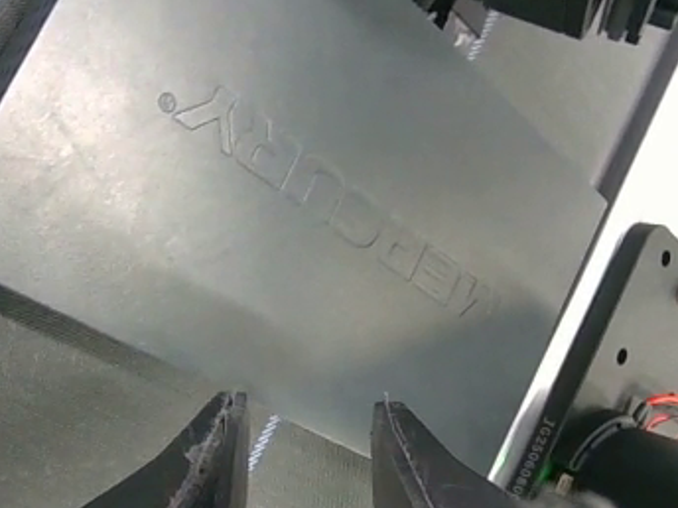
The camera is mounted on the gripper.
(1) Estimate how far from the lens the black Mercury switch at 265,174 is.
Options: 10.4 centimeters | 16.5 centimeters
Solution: 16.5 centimeters
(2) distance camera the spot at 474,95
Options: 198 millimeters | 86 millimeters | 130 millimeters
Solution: 198 millimeters
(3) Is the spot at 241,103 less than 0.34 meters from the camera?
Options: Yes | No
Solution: Yes
